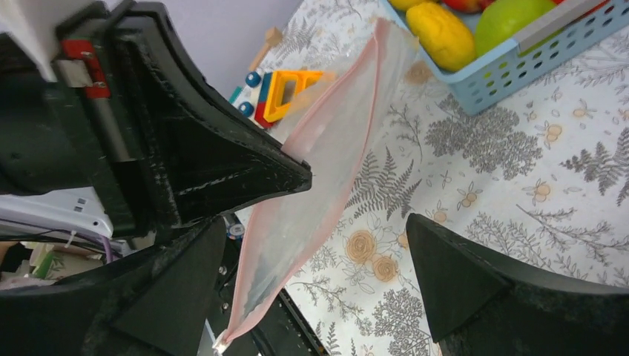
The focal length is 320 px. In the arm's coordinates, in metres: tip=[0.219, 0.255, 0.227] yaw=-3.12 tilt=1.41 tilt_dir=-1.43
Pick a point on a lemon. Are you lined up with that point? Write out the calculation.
Lemon: at (444, 35)
Where the gripper would land if lowered vertically: (459, 287)
Offset right in the picture ≈ 0.054 m, after correcting for the viewing angle (in raw pixels, the point is left of the landing spot)
Offset up in the picture ≈ 0.259 m
Picture right, in the arm's axes = (cos(yaw), sin(yaw)) = (cos(-3.12), sin(-3.12)) = (-1.000, -0.022)
Picture up, in the arm's axes = (-sin(yaw), cos(yaw)) = (0.022, -1.000)
Move = offset right * picture right + offset up * picture up = 0.054 * (-1.000, -0.022) + 0.259 * (0.022, -1.000) = (-0.048, -0.260) m
Goal = tip + move = (0.219, 0.255) + (-0.048, -0.260) = (0.171, -0.005) m
Distance to move = sqrt((-0.048)^2 + (-0.260)^2) = 0.264 m
Lined up (within 0.02 m)? 0.264 >= 0.02, so no
